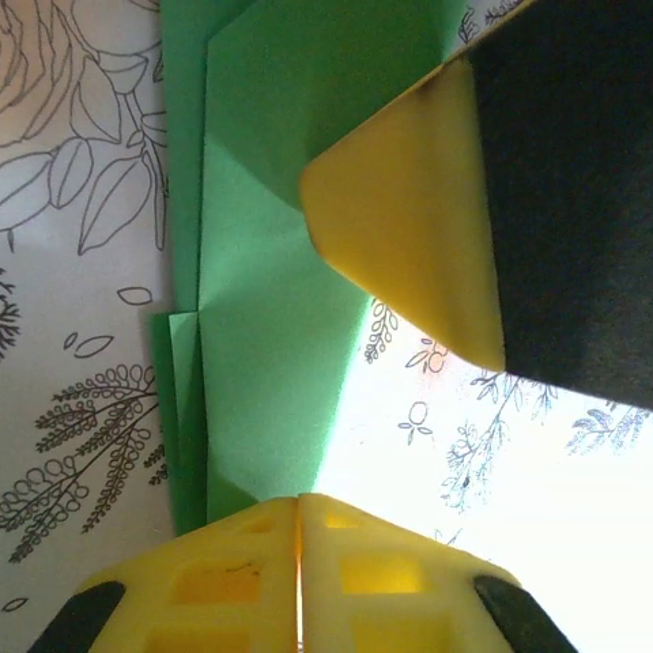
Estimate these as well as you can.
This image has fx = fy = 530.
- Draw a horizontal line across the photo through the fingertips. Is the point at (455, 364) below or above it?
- Above.
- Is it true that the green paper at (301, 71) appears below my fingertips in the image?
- No.
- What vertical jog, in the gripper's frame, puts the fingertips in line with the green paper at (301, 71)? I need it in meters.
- Up by 0.072 meters.
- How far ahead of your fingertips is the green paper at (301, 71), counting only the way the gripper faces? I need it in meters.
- About 0.034 meters.
